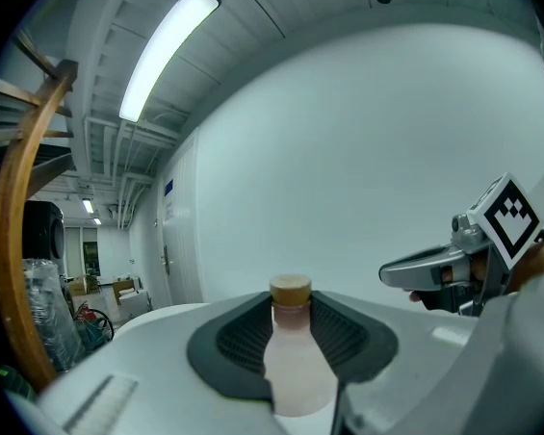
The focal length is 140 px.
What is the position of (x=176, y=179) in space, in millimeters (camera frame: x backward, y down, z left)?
(-1264, -360, 910)

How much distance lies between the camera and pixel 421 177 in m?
0.303

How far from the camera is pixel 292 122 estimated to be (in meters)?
0.568

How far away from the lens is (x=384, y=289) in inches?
13.95

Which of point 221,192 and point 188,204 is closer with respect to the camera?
point 221,192

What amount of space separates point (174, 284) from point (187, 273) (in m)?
0.431

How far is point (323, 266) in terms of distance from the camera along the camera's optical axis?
0.480 m

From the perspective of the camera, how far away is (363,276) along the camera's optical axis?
0.398m

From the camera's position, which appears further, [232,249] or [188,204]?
[188,204]

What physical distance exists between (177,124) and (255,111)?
129.1 cm

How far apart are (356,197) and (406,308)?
405 millimetres

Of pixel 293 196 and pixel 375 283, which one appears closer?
pixel 375 283

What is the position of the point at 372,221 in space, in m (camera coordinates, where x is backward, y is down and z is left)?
(-0.393, 0.013, -0.311)

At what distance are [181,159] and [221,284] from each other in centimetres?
117.0

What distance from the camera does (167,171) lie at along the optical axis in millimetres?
1472

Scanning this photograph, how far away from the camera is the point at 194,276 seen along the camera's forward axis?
0.998 meters

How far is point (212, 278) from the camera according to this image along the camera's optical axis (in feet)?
2.832

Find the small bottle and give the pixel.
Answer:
(293, 362)
